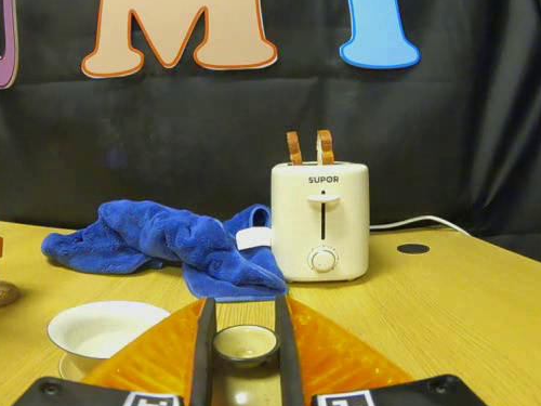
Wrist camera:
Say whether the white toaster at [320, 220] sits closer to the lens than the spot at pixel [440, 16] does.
Yes.
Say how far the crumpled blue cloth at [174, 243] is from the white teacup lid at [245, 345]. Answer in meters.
The actual distance between the crumpled blue cloth at [174, 243] and the white teacup lid at [245, 345] is close to 0.34 meters.
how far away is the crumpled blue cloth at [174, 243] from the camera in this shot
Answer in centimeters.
The camera sees the crumpled blue cloth at [174, 243] at a depth of 44 centimeters.
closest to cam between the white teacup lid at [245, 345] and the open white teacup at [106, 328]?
In the comparison between the white teacup lid at [245, 345] and the open white teacup at [106, 328], the closer to the camera is the white teacup lid.
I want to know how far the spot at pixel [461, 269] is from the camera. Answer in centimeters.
The camera is separated from the spot at pixel [461, 269] by 44 centimeters.
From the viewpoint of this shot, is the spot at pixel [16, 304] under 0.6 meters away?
Yes.
